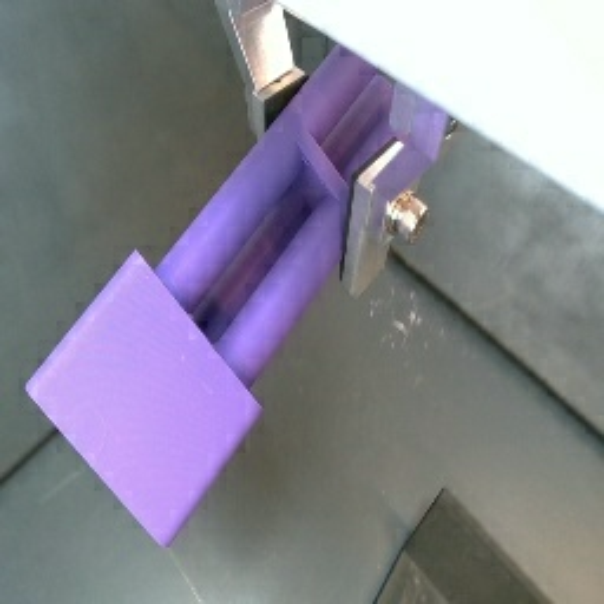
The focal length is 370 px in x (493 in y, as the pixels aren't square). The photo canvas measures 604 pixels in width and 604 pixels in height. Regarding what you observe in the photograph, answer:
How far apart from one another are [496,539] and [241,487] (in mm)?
170

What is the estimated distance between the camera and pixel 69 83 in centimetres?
24.4

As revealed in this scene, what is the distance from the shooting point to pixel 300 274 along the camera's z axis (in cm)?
12.8

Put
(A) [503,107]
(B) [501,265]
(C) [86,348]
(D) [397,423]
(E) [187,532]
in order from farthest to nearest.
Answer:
(B) [501,265] → (D) [397,423] → (E) [187,532] → (C) [86,348] → (A) [503,107]

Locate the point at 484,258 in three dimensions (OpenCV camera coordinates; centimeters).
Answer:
(15.5, -2.8, 29.9)

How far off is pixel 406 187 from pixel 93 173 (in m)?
0.228

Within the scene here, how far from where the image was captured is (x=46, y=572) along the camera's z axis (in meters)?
0.222

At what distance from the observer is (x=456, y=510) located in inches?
8.36

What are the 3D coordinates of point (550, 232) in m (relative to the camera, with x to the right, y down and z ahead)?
(0.195, -0.041, 0.278)

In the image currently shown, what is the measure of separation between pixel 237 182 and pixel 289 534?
181 millimetres

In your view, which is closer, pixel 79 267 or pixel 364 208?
pixel 364 208

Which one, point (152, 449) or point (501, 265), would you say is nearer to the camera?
point (152, 449)

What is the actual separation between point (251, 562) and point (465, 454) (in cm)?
16.0

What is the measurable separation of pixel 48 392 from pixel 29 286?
170mm

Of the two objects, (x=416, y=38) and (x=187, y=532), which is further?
(x=187, y=532)

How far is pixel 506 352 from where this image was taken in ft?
0.994

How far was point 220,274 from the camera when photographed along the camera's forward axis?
127 millimetres

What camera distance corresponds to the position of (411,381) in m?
0.289

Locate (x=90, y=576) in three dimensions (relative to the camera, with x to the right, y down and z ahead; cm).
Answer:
(-12.4, 12.4, 22.2)

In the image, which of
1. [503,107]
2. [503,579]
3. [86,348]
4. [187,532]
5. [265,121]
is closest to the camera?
[503,107]

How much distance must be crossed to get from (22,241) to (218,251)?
0.188 metres

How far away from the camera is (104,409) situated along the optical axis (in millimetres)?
108

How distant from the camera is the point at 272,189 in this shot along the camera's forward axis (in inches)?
5.06
